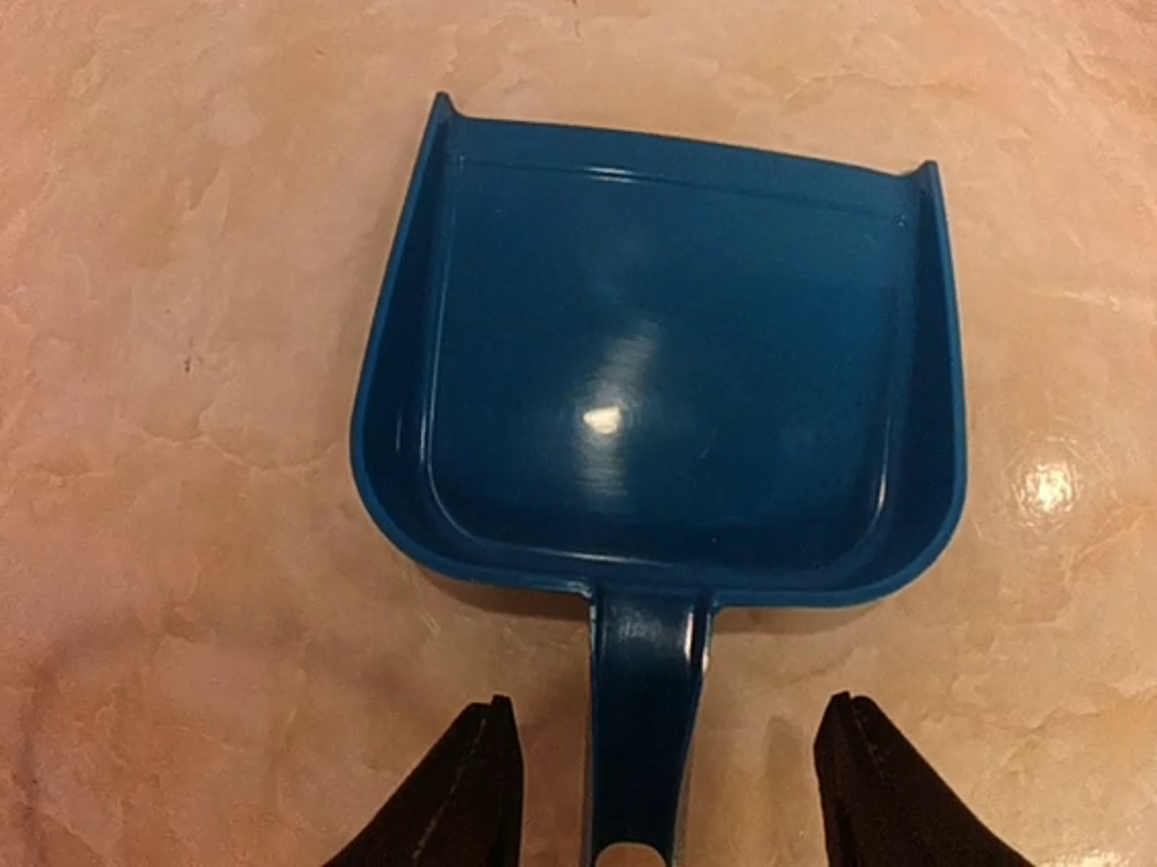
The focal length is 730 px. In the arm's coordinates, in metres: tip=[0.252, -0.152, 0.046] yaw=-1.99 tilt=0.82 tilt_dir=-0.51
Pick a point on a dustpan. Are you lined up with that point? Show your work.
Dustpan: pixel (658, 374)
Going straight down, the gripper lands at: (654, 714)
Gap right in the image ≈ 0.003 m
Gap up in the image ≈ 0.068 m
Image right, in the arm's axes = (cos(yaw), sin(yaw)) = (cos(-1.99), sin(-1.99)) = (-0.407, -0.913)
Image up, in the arm's axes = (-sin(yaw), cos(yaw)) = (0.913, -0.407)
Move = gap right × image right + gap up × image up = 0.003 × (-0.407, -0.913) + 0.068 × (0.913, -0.407) = (0.061, -0.030) m
Target = tip + move = (0.252, -0.152) + (0.061, -0.030) = (0.313, -0.182) m
Length of the move = √(0.061² + (-0.030)²) = 0.068 m
Lined up (within 0.02 m)? 0.068 ≥ 0.02, so no
